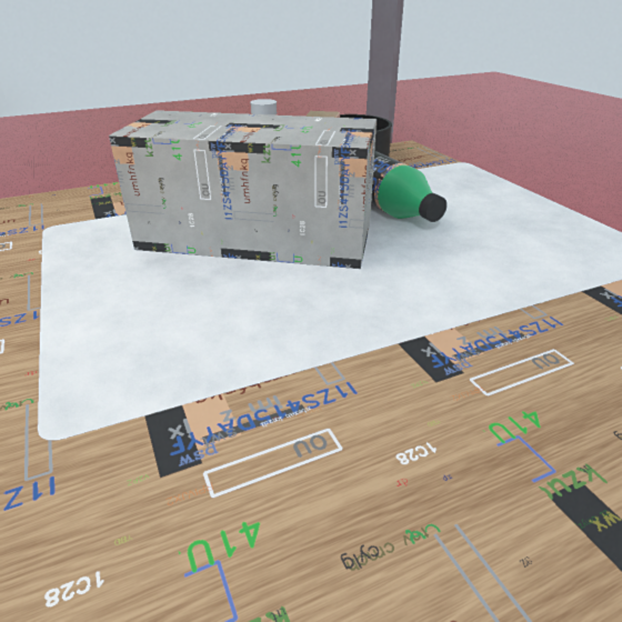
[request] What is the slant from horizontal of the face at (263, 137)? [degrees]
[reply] around 1 degree
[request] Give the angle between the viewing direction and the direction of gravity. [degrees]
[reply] around 56 degrees
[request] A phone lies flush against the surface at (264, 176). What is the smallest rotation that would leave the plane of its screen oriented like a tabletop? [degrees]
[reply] around 90 degrees
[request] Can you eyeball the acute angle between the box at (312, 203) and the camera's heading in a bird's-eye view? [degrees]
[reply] around 79 degrees
